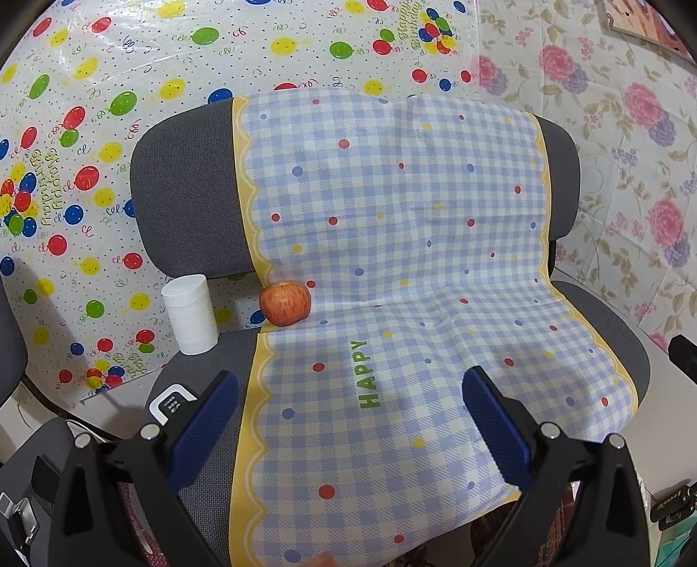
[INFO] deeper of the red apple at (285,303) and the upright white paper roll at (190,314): The red apple.
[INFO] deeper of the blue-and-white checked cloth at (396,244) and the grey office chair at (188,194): The blue-and-white checked cloth.
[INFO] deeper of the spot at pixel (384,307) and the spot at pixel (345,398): The spot at pixel (384,307).
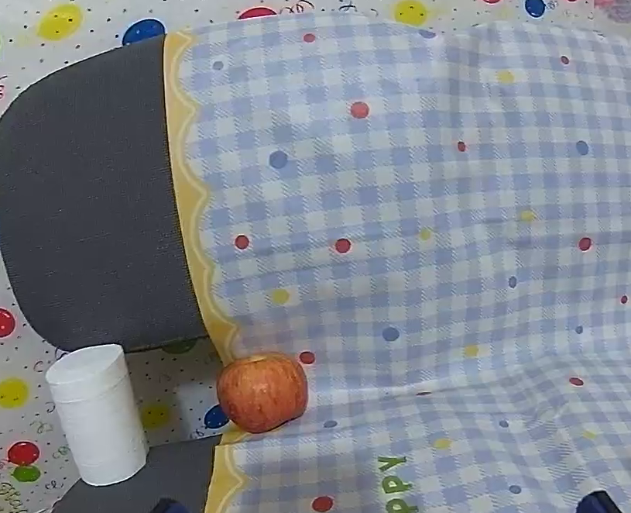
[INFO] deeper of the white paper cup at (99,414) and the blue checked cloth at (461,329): The blue checked cloth.
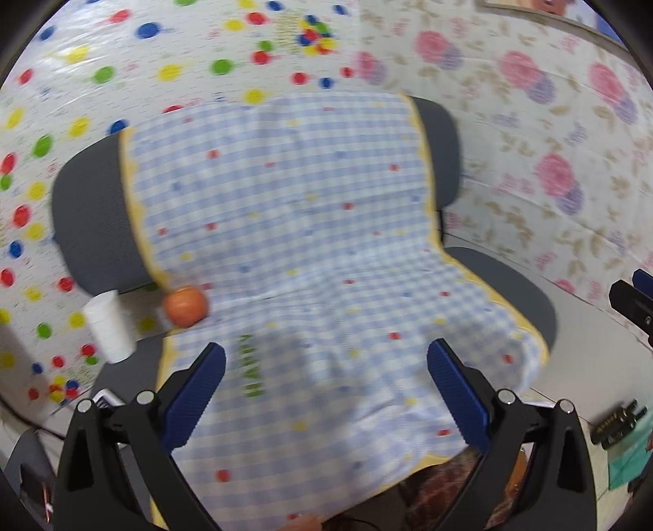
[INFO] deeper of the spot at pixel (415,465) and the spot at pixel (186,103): The spot at pixel (186,103).
